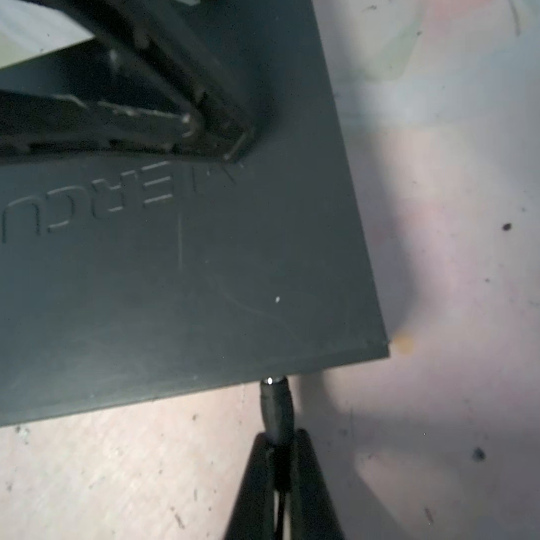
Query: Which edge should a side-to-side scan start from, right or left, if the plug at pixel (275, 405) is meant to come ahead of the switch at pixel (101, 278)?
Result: right
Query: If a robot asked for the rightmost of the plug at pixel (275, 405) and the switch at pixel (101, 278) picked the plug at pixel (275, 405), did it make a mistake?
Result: no
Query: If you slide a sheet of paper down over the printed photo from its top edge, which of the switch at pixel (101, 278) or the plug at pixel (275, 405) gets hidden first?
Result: the switch
